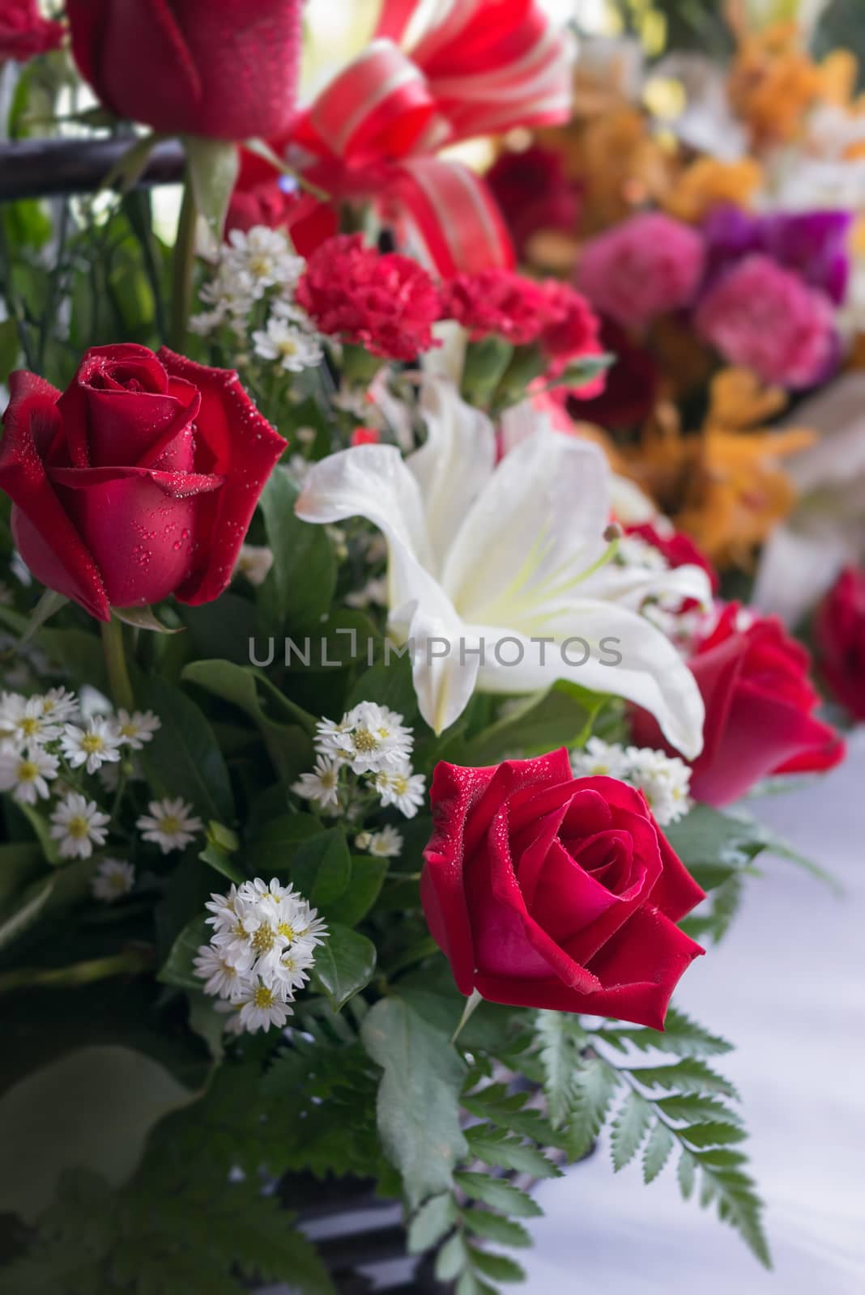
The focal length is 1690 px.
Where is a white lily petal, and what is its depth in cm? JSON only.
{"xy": [620, 679], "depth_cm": 52.3}
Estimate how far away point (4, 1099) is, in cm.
53.8
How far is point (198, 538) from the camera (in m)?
0.47
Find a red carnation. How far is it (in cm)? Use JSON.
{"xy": [369, 298], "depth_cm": 53.9}
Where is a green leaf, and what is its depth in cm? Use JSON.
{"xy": [416, 1096], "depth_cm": 48.3}
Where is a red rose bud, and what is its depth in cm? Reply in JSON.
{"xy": [556, 890], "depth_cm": 44.6}
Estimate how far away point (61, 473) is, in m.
0.45
